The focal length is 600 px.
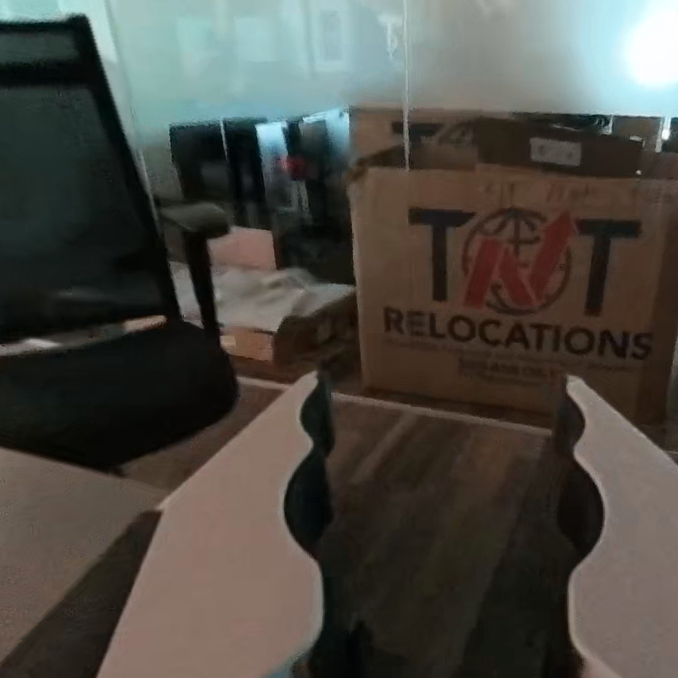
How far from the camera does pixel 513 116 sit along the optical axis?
1.909 metres

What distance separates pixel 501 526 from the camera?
1.474 m

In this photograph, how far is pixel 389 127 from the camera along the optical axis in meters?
2.602

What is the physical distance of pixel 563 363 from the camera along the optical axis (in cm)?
189.4

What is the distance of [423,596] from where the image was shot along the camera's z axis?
128.2 centimetres

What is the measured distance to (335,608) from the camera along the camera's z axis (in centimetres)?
128.1

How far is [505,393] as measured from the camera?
202.8 cm

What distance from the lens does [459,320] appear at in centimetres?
200.1
